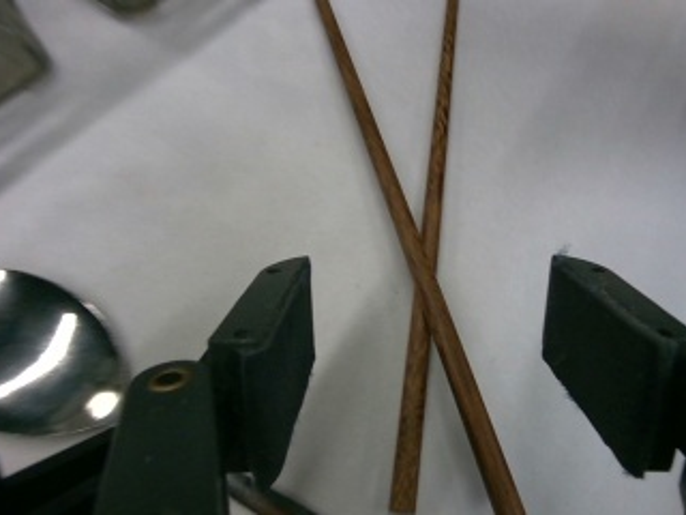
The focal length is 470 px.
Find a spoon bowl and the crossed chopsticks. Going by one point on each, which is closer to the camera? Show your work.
Spoon bowl: at (11, 355), depth ≈ 11.3 cm
Crossed chopsticks: at (425, 267), depth ≈ 14.8 cm
Depths: 11.3 < 14.8
Closer: spoon bowl
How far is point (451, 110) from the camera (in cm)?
18.1
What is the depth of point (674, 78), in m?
0.21
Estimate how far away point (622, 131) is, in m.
0.19
